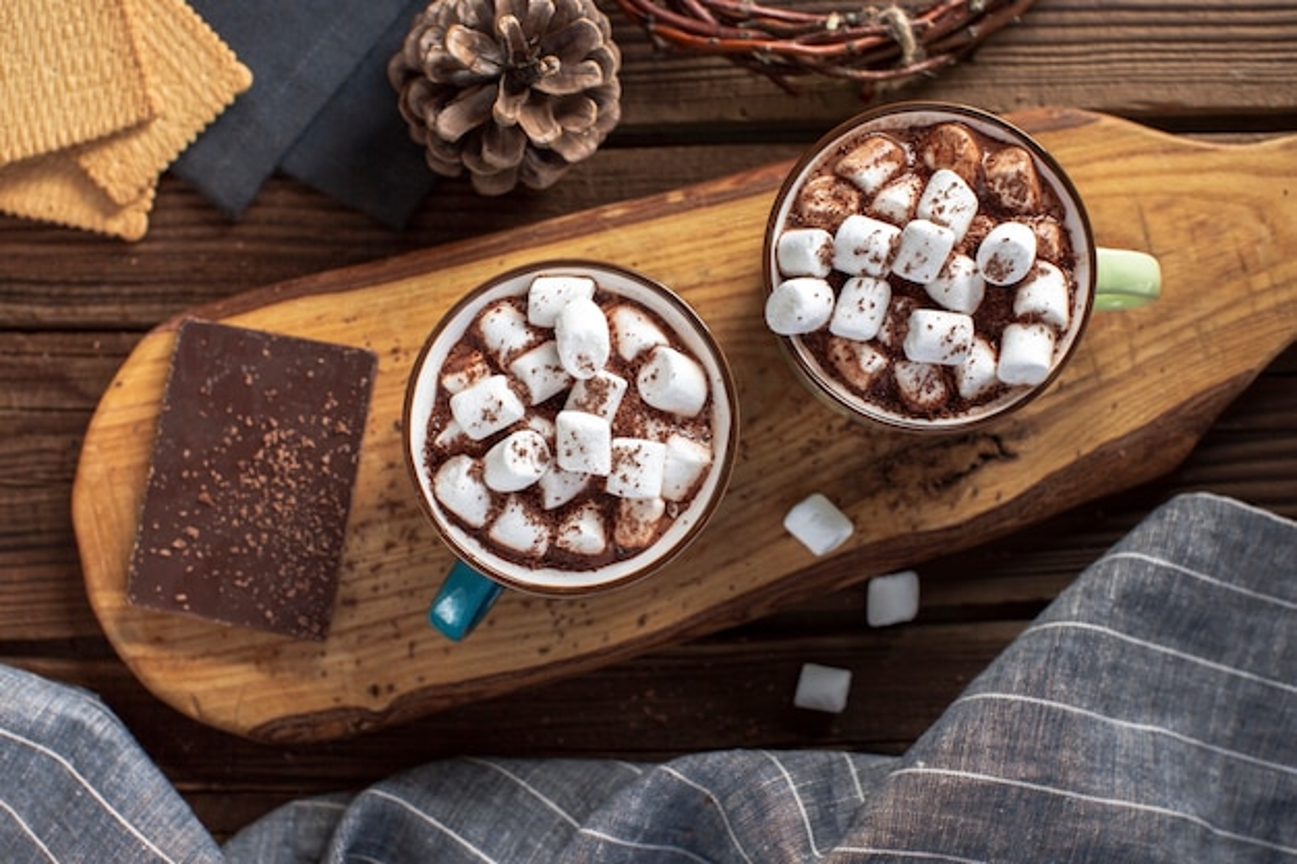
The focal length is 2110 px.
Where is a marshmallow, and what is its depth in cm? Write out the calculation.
Position in the image: (583, 338)
Opposite edges: (579, 299), (587, 376)
Span in pixels = sqrt((587 - 579)^2 + (376 - 299)^2) = 77 px
True span: about 1.9 cm
Depth = focal length * true span / span in pixels = 2110 * 1.9 / 77 = 52.1 cm
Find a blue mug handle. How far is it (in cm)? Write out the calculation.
Position in the image: (463, 601)
Opposite edges: (442, 632), (481, 574)
Span in pixels = sqrt((481 - 442)^2 + (632 - 574)^2) = 70 px
True span: about 1.9 cm
Depth = focal length * true span / span in pixels = 2110 * 1.9 / 70 = 57.3 cm
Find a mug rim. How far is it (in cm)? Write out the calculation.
Position in the image: (693, 510)
Opposite edges: (548, 593), (606, 262)
Span in pixels = sqrt((606 - 548)^2 + (593 - 262)^2) = 336 px
True span: about 8.7 cm
Depth = focal length * true span / span in pixels = 2110 * 8.7 / 336 = 54.6 cm
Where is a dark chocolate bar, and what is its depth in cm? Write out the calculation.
Position in the image: (251, 477)
Opposite edges: (226, 622), (280, 336)
Span in pixels = sqrt((280 - 226)^2 + (622 - 336)^2) = 291 px
True span: about 8.2 cm
Depth = focal length * true span / span in pixels = 2110 * 8.2 / 291 = 59.5 cm
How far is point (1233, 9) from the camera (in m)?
0.627
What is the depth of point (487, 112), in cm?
58.2
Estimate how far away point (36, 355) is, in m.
0.632
